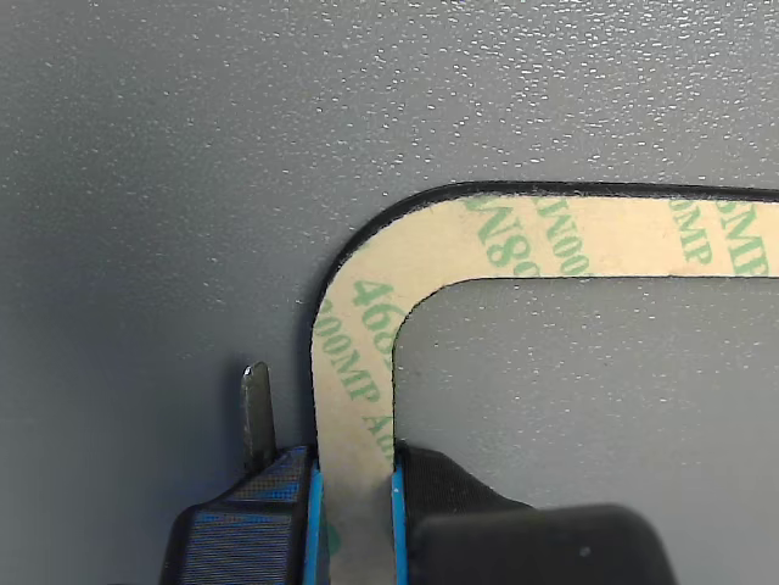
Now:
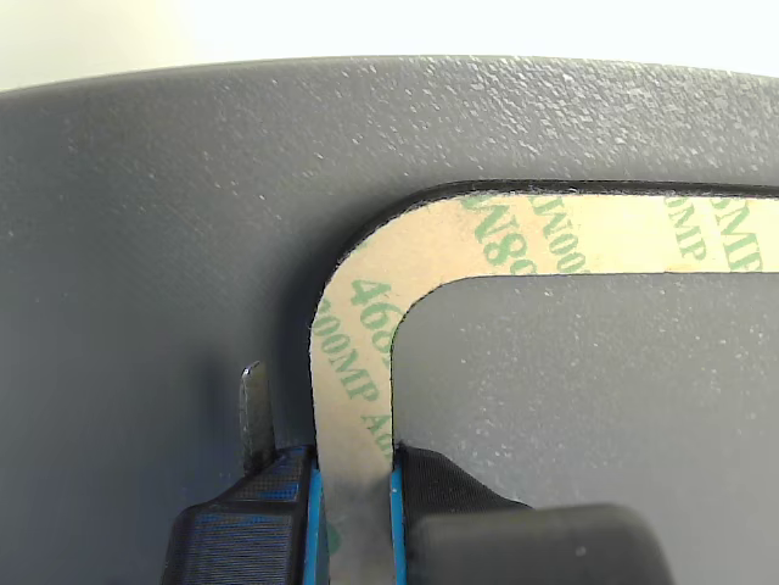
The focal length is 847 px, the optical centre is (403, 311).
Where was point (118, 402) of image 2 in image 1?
out of view
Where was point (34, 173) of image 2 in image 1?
out of view
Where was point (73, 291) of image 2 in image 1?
out of view
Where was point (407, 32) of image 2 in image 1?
out of view
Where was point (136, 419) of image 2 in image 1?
out of view
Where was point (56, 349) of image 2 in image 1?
out of view
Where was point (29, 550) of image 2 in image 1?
out of view
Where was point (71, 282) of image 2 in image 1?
out of view
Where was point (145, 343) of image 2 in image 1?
out of view
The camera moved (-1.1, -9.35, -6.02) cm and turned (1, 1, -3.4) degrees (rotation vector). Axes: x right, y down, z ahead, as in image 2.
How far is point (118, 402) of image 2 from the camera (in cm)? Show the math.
Match in image 1: out of view, so can't triangulate
Depth by eye ≈ 13.8 cm
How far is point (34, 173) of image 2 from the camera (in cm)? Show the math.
Match in image 1: out of view, so can't triangulate
Depth by eye ≈ 12.0 cm
